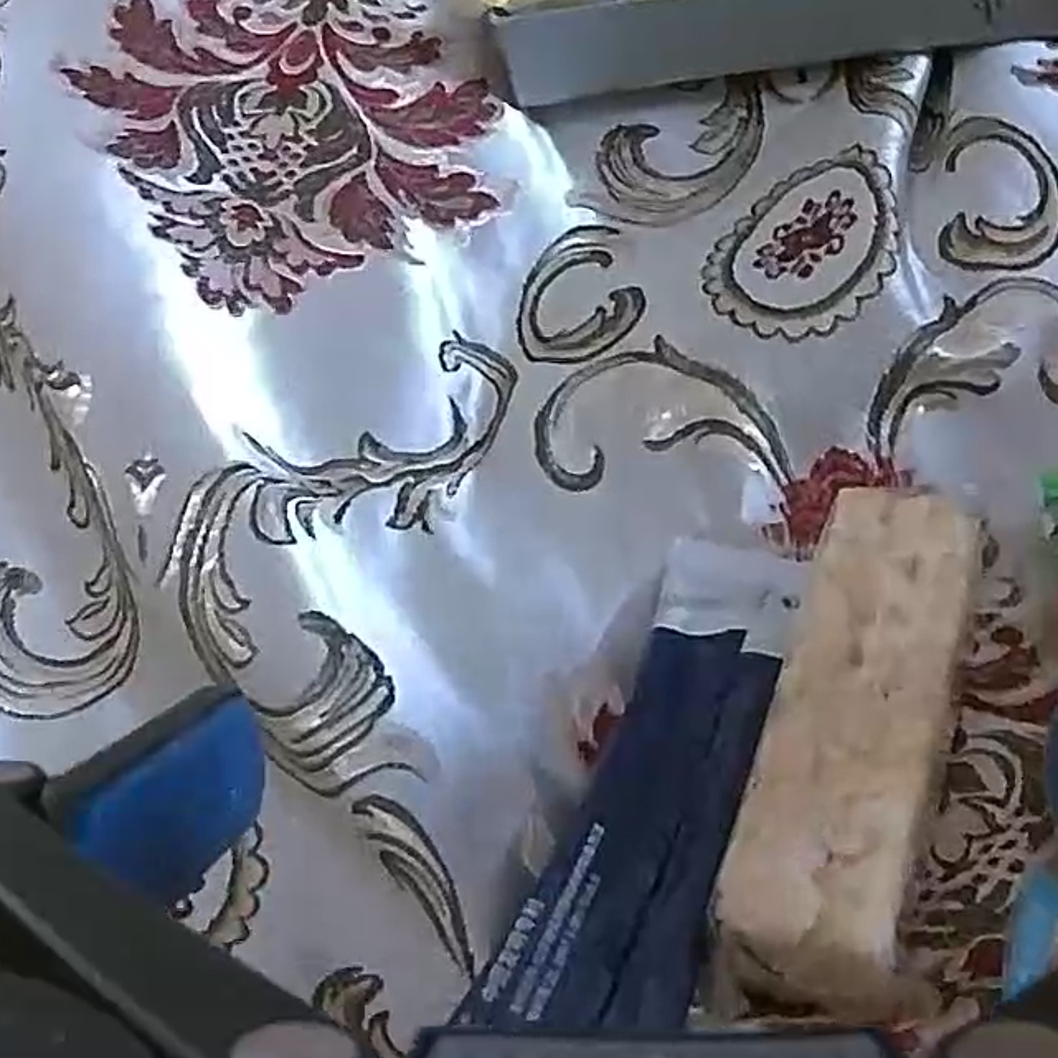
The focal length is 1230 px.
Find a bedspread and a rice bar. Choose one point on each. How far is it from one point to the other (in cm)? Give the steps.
Bedspread: pixel (251, 395), depth: about 32.6 cm
Rice bar: pixel (862, 743), depth: about 23.3 cm
Difference across the image: about 16.7 cm
Depth difference = 32.6 - 23.3 = 9.3 cm
Total distance = sqrt(difference across the image^2 + depth difference^2) = sqrt(16.7^2 + 9.3^2) = 19.1 cm
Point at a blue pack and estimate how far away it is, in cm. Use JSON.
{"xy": [664, 826], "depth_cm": 24.1}
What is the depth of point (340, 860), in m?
0.247
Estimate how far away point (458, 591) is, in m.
0.305
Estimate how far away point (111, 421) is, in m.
0.298
